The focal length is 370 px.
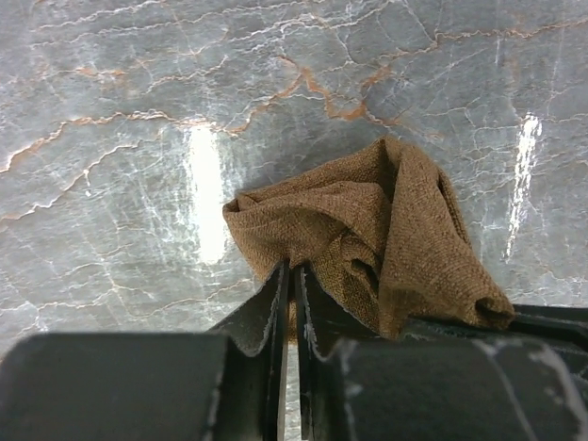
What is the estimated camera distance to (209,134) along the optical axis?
154mm

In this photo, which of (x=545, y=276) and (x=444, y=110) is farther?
(x=545, y=276)

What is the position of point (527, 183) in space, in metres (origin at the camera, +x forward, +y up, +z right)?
(0.161, 0.016, 0.103)

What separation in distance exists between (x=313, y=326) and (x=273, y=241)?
66mm

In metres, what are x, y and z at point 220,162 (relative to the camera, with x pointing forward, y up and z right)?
(0.158, 0.025, -0.031)

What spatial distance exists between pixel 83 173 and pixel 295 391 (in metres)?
0.147

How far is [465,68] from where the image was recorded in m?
0.148

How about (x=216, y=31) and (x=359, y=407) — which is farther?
(x=216, y=31)

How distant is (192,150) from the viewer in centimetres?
15.6

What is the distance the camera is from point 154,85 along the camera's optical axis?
149mm

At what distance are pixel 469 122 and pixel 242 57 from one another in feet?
0.318

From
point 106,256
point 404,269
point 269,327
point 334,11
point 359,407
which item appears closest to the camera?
point 359,407

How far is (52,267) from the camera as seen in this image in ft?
0.561

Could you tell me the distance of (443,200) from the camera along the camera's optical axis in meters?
0.113

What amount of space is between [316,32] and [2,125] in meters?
0.134

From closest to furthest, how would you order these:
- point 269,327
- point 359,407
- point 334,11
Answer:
1. point 359,407
2. point 269,327
3. point 334,11

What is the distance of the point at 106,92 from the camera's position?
149mm

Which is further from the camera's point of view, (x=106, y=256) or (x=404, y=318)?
(x=106, y=256)

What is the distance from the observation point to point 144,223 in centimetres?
16.5

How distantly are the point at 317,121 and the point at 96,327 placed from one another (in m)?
0.145

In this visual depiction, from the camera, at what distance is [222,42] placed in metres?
0.144

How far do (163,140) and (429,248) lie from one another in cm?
11.4

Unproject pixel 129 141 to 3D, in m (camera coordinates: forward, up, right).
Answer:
(0.155, 0.033, -0.069)
